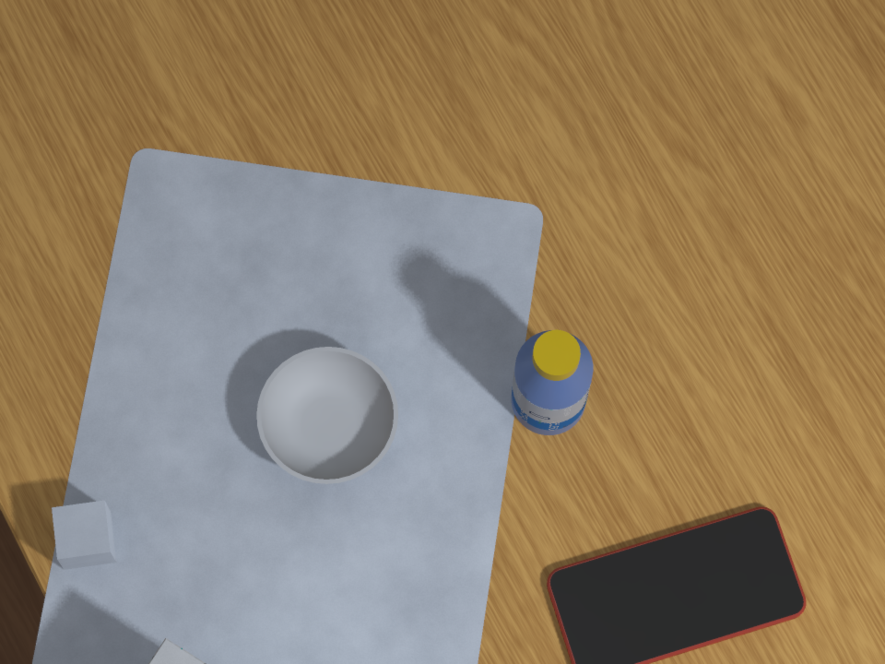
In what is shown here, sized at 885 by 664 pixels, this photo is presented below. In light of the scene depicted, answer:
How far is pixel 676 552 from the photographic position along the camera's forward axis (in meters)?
1.72

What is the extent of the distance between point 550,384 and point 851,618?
0.853 feet

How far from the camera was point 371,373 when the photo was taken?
174.0cm

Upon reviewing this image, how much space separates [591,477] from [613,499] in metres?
0.02

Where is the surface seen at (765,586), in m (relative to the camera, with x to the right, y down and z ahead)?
(0.213, 0.168, 1.715)

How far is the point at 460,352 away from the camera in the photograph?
1.77 meters

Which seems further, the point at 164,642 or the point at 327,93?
the point at 327,93

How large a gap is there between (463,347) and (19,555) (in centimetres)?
100.1

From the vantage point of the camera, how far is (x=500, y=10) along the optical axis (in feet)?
6.03

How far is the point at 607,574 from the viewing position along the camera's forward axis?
1.72 meters

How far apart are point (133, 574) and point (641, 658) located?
33.9cm

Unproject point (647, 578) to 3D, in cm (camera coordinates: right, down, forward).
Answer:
(13.5, 16.2, 171.6)

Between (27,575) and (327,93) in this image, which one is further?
(27,575)

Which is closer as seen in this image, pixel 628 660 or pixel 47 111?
pixel 628 660

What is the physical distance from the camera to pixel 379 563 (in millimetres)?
1726

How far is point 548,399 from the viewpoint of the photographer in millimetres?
1672

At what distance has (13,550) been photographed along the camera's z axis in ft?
8.66
